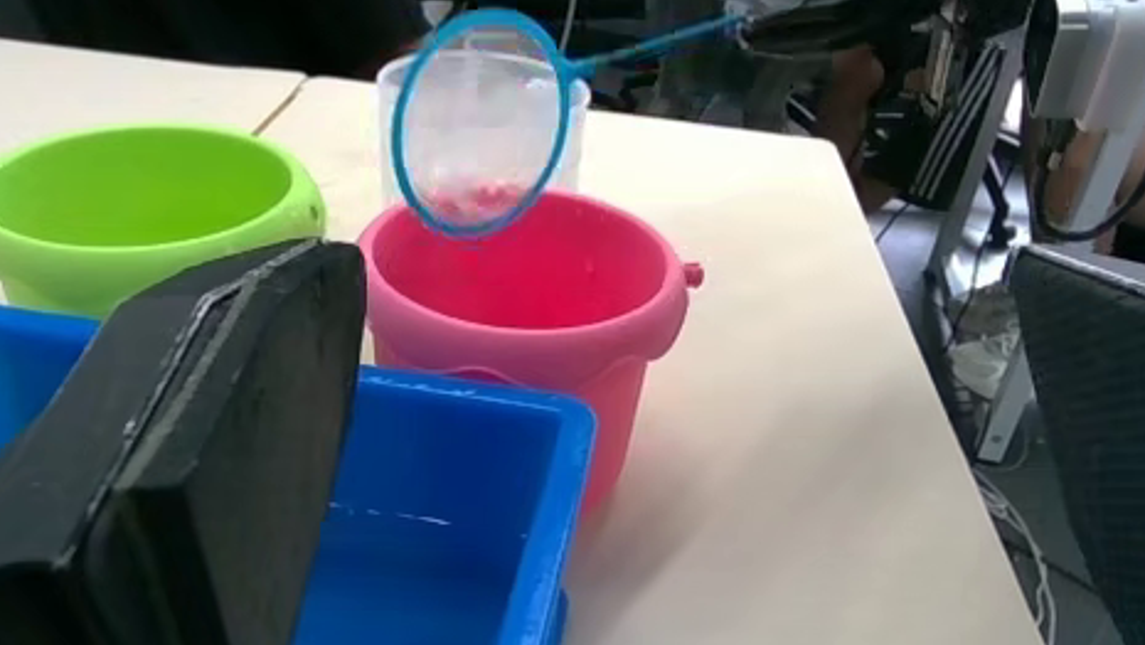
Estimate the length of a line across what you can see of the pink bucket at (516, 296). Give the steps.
Physical span ≈ 10.2 cm
Endpoints: (395, 210), (640, 384)
Span in pixels = √((640 - 395)² + (384 - 210)²) = 301 px
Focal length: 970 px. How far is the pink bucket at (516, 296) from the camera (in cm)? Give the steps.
Distance = focal length · physical span / span in pixels = 970 · 10.2 / 301 = 32.9 cm
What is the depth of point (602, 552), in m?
0.324
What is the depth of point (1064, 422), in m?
0.090
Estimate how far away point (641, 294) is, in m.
0.334
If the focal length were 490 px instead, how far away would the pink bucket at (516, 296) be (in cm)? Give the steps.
Distance = focal length · physical span / span in pixels = 490 · 10.2 / 301 = 16.6 cm
